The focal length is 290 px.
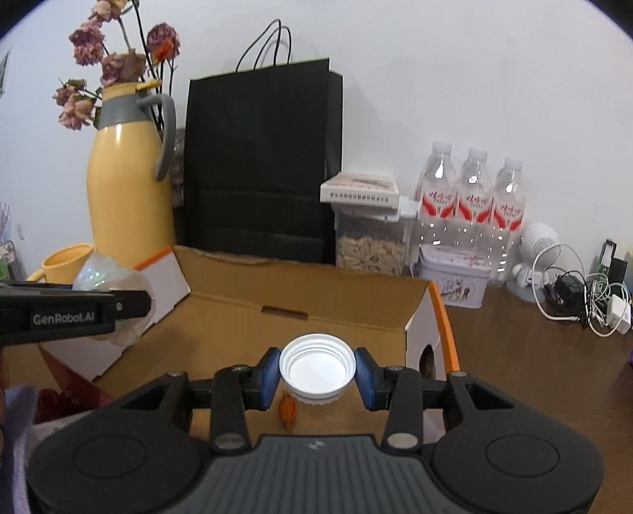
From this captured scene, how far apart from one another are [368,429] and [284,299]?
0.18m

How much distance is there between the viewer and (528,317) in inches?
14.47

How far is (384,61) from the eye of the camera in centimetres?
37.8

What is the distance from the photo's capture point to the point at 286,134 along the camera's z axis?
0.37m

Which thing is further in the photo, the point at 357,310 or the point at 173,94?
the point at 173,94

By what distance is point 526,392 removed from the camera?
0.771ft

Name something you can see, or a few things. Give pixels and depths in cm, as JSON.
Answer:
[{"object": "table", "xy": [534, 376], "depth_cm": 25.4}, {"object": "white cap", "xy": [317, 366], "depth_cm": 13.3}]

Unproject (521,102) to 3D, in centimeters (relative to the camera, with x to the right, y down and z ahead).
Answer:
(34.7, -31.3, 33.9)

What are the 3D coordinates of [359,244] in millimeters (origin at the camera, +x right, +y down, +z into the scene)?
(57, -55, 401)

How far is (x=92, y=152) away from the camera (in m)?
0.30

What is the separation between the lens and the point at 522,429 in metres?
0.05

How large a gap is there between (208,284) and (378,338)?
0.732 feet

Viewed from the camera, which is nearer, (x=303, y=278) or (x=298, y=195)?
(x=303, y=278)

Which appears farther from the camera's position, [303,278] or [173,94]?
[173,94]

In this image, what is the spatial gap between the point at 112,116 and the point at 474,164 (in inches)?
21.84

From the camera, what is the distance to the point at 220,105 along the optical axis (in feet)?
1.26

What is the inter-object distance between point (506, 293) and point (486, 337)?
16.3 centimetres

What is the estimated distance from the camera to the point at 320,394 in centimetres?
12.1
